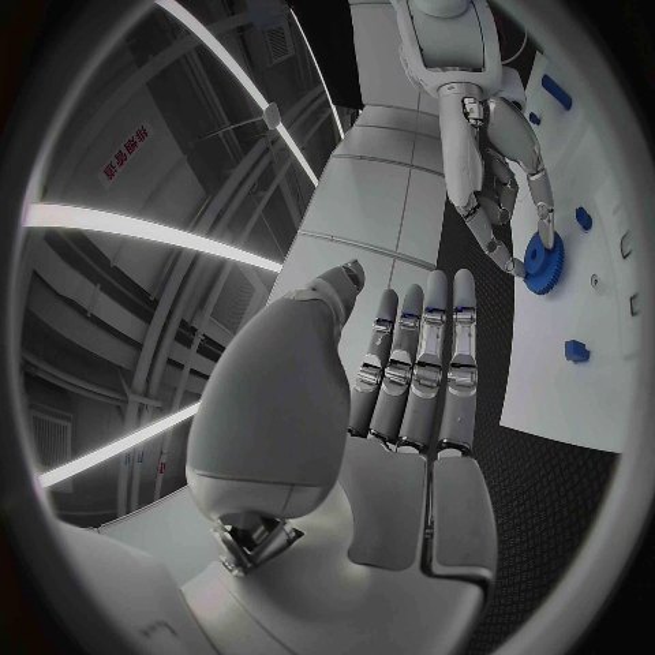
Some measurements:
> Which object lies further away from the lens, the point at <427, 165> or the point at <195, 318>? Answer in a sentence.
The more distant is the point at <195, 318>.
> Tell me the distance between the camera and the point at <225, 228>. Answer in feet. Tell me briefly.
6.4 feet from the camera.
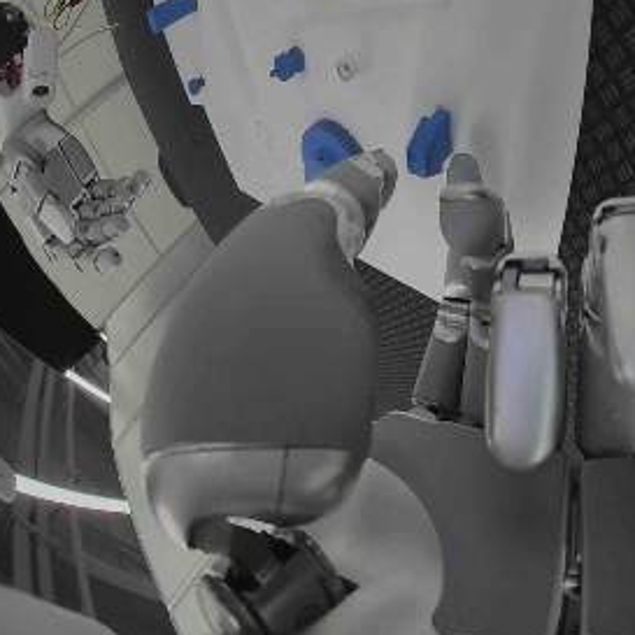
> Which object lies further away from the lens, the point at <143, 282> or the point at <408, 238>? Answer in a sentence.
The more distant is the point at <143, 282>.
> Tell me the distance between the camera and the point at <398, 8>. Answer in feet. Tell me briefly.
0.3 feet from the camera.
